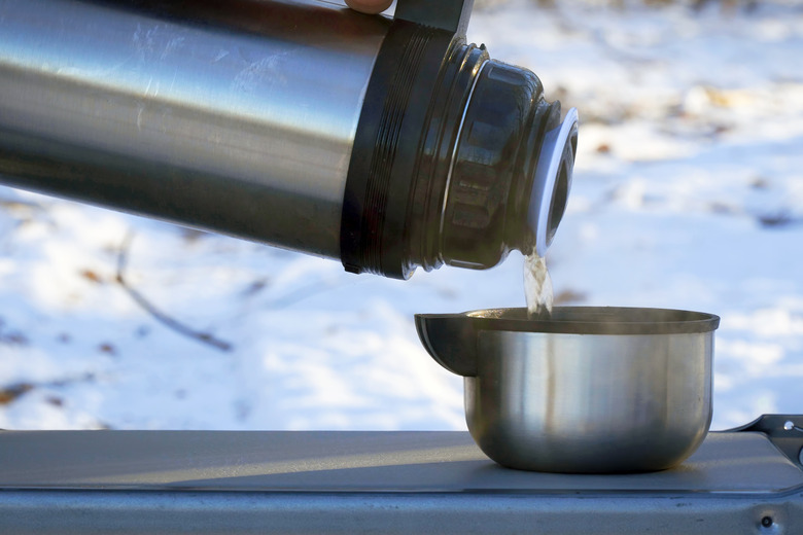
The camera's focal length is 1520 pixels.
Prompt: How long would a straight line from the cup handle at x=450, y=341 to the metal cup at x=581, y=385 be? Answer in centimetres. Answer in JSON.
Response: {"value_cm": 5.8}

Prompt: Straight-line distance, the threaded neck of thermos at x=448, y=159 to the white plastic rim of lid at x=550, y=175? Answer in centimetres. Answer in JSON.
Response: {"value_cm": 3.8}

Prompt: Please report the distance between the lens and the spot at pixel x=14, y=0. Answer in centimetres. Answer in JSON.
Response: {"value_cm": 61.4}

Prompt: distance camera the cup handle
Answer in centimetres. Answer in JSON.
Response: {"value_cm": 61.7}

